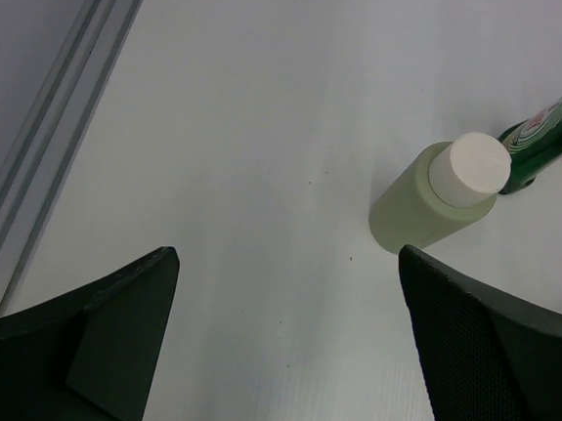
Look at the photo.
What's the camera's distance to point (x=123, y=291) (centimetres)? Answer in a sentence.
Point (x=123, y=291) sits 10.6 centimeters from the camera.
What's the distance from my viewpoint to point (x=43, y=61) (centimetres)? Answer in a sentence.
The scene depth at point (x=43, y=61) is 46.3 centimeters.
Give the depth of point (x=28, y=51) relative to the camera. I need it in centimetres. Answer in a sentence.
The estimated depth of point (x=28, y=51) from the camera is 43.7 centimeters.
Compute the depth of point (x=297, y=347) in camera coordinates. I need it in centimetres. Answer in a sentence.
The estimated depth of point (x=297, y=347) from the camera is 35.5 centimeters.
What's the 3D distance point (x=24, y=327) to point (x=297, y=347) (centimetres)? Answer in a sentence.
In the real scene, point (x=24, y=327) and point (x=297, y=347) are separated by 30.6 centimeters, point to point.
How much depth separates point (x=324, y=271) from point (x=235, y=2) (centimetres)? Answer in a sentence.
The camera's distance to point (x=235, y=2) is greater than its distance to point (x=324, y=271) by 10.8 centimeters.
Quick one: depth of point (x=24, y=327) (centimetres)? Answer in a sentence.
The distance between the lens and point (x=24, y=327) is 7.5 centimeters.
